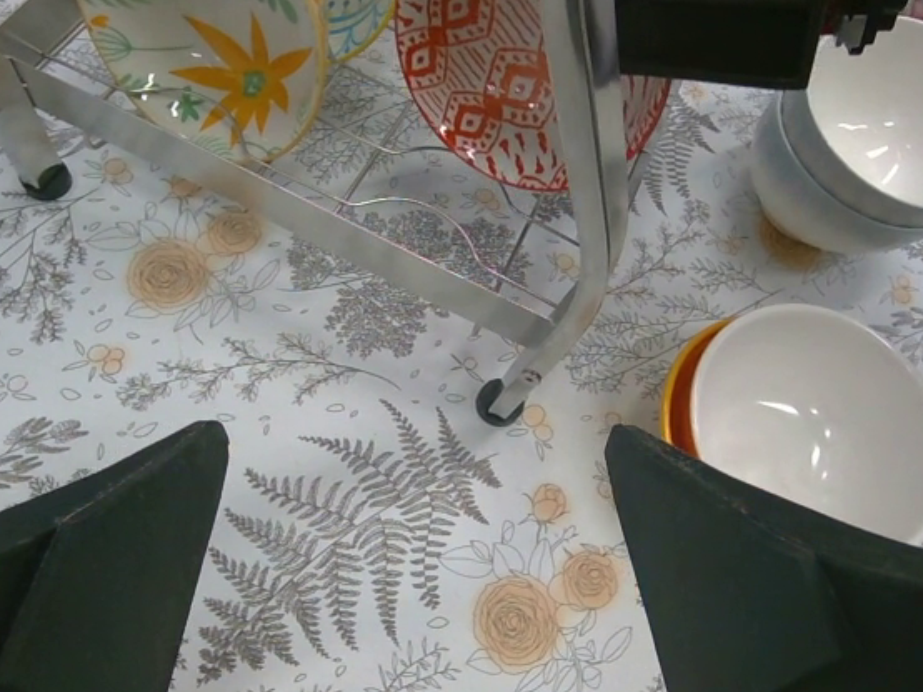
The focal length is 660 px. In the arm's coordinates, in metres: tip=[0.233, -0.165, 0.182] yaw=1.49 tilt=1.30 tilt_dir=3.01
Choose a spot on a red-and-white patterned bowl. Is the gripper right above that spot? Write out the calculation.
Red-and-white patterned bowl: pixel (470, 27)
Where the gripper would land: (352, 543)
Offset right in the image ~ 0.031 m
Offset up in the image ~ 0.203 m
Image right, in the arm's axes = (cos(yaw), sin(yaw)) = (cos(1.49), sin(1.49)) = (0.081, 0.997)
Image up, in the arm's axes = (-sin(yaw), cos(yaw)) = (-0.997, 0.081)
Move = offset right * image right + offset up * image up = 0.031 * (0.081, 0.997) + 0.203 * (-0.997, 0.081) = (-0.200, 0.047) m
New position = tip + move = (0.233, -0.165) + (-0.200, 0.047) = (0.033, -0.118) m
Distance to move = sqrt((-0.200)**2 + 0.047**2) = 0.205 m
Lined up (within 0.02 m)? 0.205 >= 0.02, so no
